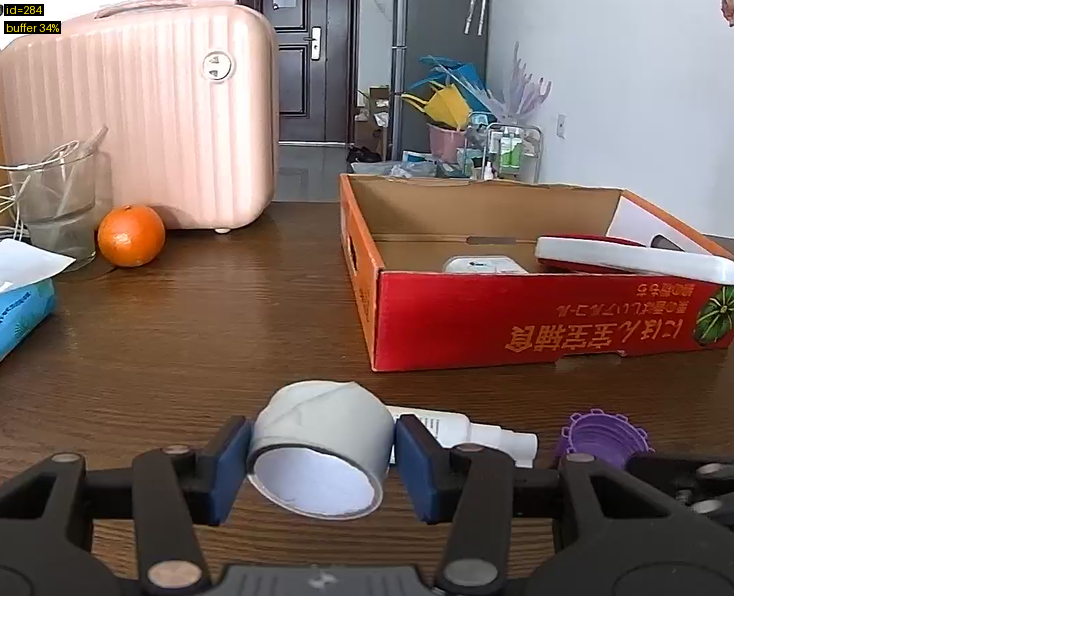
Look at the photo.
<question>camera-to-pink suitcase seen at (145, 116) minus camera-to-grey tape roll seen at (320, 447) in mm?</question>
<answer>306</answer>
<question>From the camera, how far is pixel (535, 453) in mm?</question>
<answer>239</answer>
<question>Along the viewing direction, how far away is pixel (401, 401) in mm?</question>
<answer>297</answer>
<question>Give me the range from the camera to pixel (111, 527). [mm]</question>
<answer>192</answer>
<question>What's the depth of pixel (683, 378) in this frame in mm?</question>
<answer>325</answer>
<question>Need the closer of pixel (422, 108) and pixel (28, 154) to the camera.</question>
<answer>pixel (28, 154)</answer>
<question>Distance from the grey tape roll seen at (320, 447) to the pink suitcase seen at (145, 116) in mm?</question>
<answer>424</answer>
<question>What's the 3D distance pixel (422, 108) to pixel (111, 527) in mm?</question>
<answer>2768</answer>
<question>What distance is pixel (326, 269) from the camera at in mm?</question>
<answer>452</answer>
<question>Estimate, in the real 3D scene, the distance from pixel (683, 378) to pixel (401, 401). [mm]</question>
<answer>220</answer>
